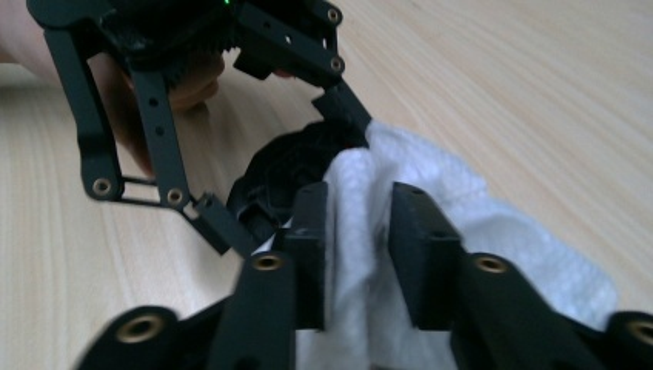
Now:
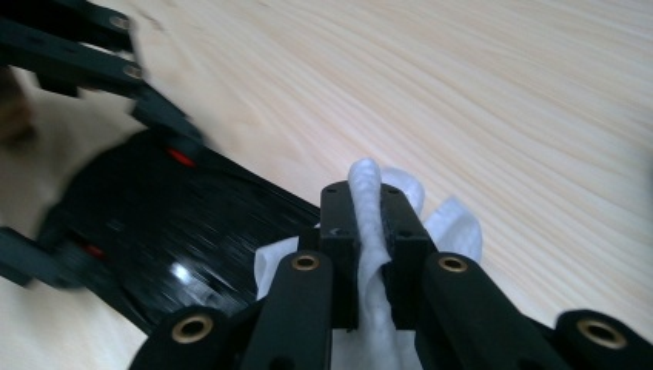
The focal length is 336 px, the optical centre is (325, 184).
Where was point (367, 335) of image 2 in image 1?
moved
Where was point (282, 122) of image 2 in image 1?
[441, 129]
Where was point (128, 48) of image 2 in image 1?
[330, 40]
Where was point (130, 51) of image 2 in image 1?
[330, 43]
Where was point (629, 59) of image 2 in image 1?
out of view
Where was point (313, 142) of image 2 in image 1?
[474, 155]
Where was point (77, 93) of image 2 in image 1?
[272, 74]
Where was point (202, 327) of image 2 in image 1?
on the gripper
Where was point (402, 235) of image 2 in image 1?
on the gripper
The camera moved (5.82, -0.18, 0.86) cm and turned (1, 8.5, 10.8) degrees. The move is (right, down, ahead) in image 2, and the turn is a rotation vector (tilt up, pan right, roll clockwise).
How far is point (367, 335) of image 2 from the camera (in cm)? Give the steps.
Same point in image 1: it moved, so can't triangulate
Estimated depth ≈ 7.9 cm
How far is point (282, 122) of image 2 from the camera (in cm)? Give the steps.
Same point in image 1: (441, 129)
Lens distortion: small
With the camera's turn undone = (441, 129) rotated by (-1, -8.5, -10.8) degrees = (376, 122)
Shift in x = 376 - 282 = 94 px
Pixels from centre = 376 - 325 = 51 px
Depth = (focal length × move right - pixels from centre × move ahead) / shift = (336 × 5.82 - 51 × 0.86) / 94 = (1955.52 - 43.86) / 94 = 1911.66 / 94 = 20.3 cm
